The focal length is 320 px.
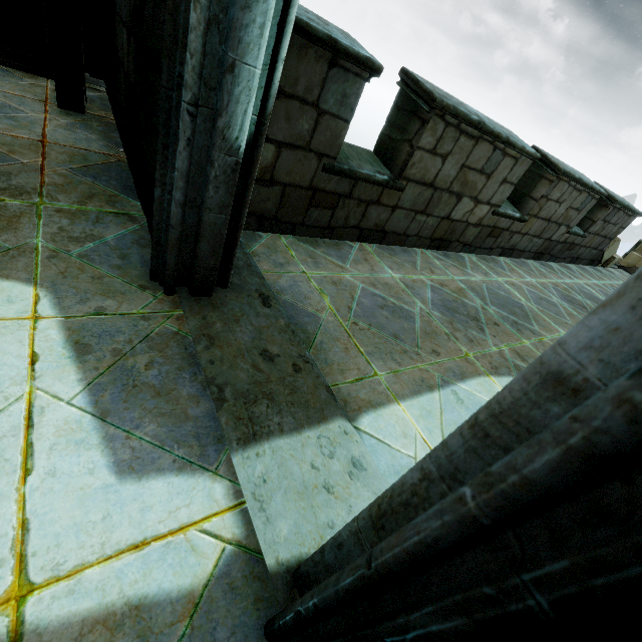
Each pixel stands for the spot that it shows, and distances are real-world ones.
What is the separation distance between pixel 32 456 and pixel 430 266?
4225 mm

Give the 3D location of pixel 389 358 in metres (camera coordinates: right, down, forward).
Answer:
(0.53, 0.29, 2.47)

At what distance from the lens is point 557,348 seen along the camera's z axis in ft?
1.52

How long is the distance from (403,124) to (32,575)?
4236 mm

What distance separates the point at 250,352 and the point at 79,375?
819mm

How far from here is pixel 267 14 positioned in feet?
4.22

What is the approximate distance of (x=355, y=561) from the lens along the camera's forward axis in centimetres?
68

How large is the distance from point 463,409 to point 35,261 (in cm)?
294

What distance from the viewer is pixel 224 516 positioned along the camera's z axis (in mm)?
1288

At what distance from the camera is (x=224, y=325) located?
78.7 inches

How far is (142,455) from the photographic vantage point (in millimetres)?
1341

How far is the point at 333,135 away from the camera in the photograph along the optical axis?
289 centimetres

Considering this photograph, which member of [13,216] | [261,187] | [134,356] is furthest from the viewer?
[261,187]

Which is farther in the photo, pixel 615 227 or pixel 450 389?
pixel 615 227

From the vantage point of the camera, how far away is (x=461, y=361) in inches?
111

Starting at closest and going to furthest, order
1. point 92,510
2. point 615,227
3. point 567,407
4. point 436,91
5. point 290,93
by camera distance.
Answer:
point 567,407 < point 92,510 < point 290,93 < point 436,91 < point 615,227

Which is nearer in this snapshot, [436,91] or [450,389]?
[450,389]

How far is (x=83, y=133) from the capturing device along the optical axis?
3.40m

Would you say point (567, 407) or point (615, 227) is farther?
point (615, 227)

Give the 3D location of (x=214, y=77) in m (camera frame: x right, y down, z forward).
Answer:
(-0.48, -1.09, 1.43)

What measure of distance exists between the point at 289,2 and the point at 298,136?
4.61ft

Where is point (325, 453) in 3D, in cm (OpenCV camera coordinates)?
(2, 66, 160)

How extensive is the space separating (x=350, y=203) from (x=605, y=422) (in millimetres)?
3487
